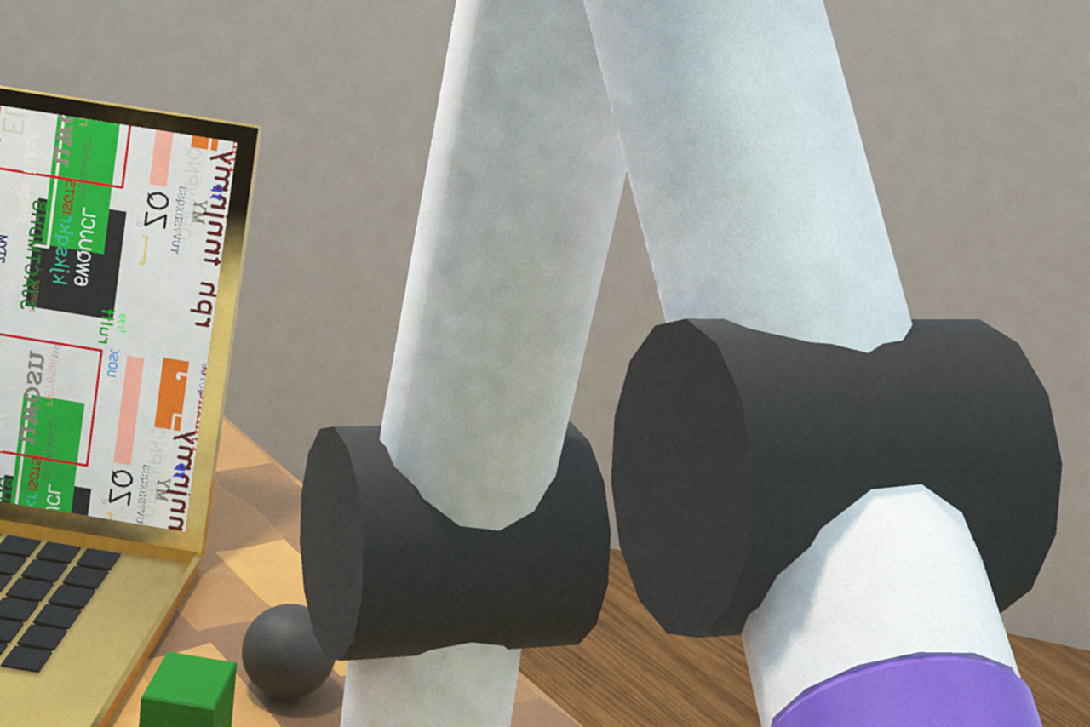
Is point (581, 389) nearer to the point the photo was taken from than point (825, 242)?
No.
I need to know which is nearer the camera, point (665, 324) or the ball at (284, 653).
Point (665, 324).
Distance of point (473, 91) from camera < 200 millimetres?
No.
